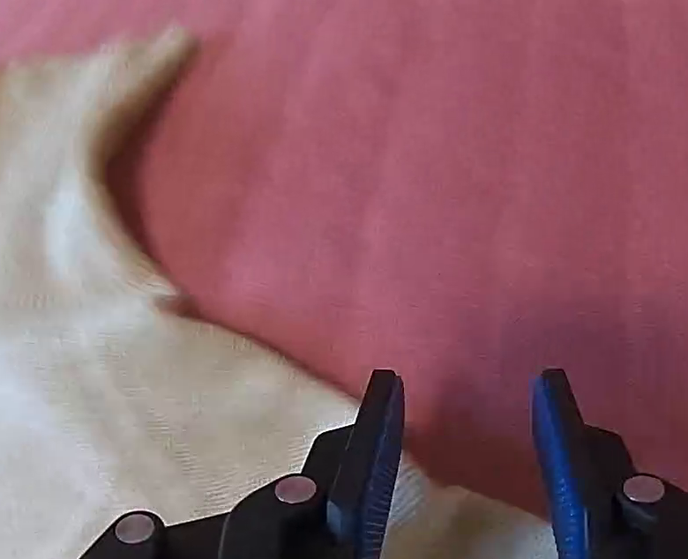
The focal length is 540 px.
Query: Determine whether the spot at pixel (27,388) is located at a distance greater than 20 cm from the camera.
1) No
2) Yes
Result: 2)
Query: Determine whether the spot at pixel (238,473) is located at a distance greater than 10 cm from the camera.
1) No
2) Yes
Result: 2)
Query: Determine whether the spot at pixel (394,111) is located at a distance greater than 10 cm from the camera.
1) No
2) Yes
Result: 2)
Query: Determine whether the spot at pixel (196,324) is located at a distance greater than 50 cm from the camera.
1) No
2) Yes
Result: 1)
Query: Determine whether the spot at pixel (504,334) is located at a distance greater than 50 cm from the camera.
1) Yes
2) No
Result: 2)
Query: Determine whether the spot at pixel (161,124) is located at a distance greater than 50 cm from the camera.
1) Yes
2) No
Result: 2)
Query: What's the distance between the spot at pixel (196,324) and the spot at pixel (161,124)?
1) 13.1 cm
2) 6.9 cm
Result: 1)
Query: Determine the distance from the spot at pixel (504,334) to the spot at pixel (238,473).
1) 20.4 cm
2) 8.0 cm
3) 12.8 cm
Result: 3)
